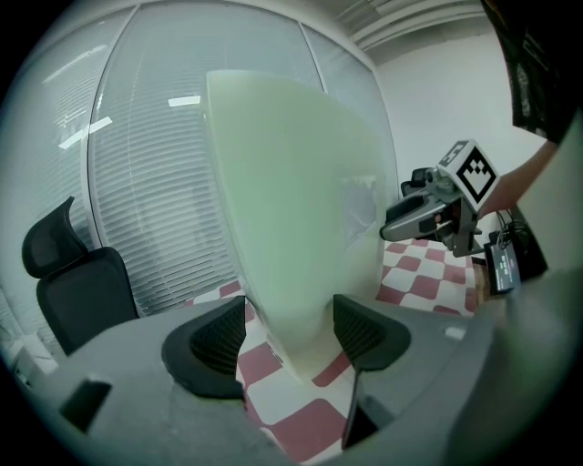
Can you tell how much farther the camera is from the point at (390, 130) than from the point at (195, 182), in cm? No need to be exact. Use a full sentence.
The camera's distance to the point at (390, 130) is greater than its distance to the point at (195, 182) by 76 cm.

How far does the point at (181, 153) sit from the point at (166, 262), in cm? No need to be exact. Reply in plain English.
Straight-line distance, the point at (166, 262) to the point at (181, 153): 36 cm.

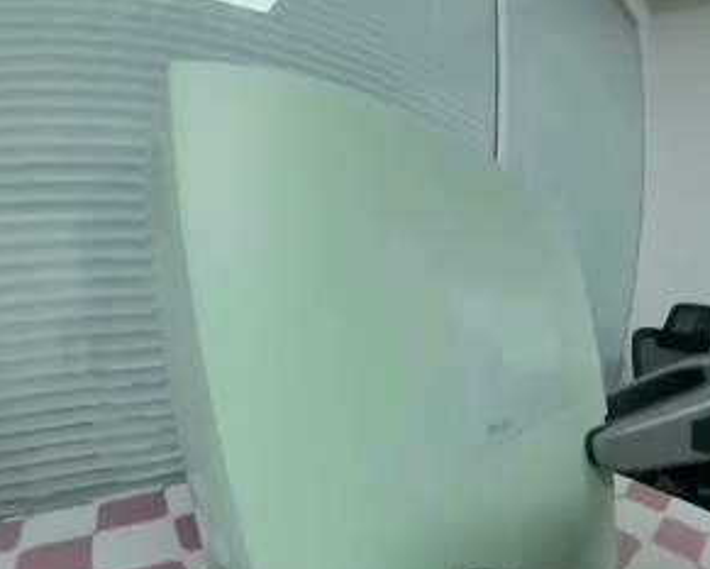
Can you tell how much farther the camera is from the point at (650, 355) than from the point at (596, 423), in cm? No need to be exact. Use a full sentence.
The camera's distance to the point at (650, 355) is greater than its distance to the point at (596, 423) by 95 cm.

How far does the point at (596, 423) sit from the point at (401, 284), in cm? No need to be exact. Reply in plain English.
Straight-line distance, the point at (401, 284) to the point at (596, 423): 17 cm.

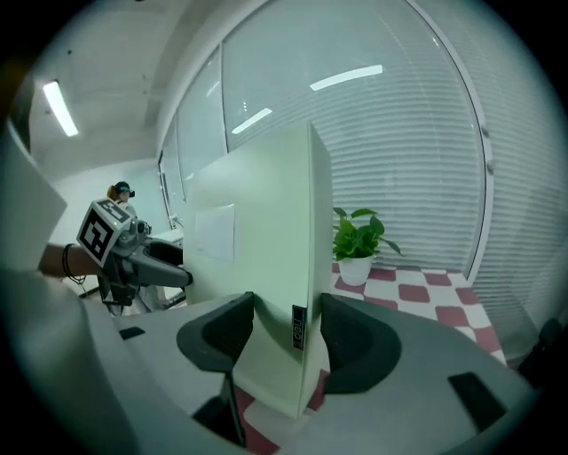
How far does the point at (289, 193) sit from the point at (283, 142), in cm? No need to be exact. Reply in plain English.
Straight-line distance, the point at (283, 142) to the point at (289, 193): 5 cm.

